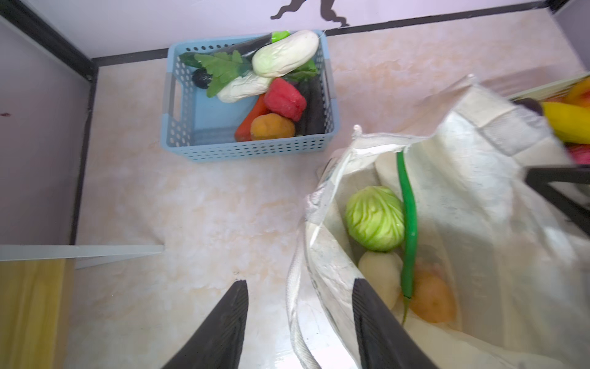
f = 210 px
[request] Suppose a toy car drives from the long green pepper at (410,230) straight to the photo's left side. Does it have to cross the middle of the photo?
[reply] yes
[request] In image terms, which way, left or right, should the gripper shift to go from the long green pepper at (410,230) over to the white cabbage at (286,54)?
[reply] left
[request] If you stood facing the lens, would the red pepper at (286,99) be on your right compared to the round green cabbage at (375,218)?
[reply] yes
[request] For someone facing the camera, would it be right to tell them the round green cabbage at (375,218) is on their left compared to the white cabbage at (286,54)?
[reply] yes
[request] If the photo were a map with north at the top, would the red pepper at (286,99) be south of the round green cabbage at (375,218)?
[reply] no
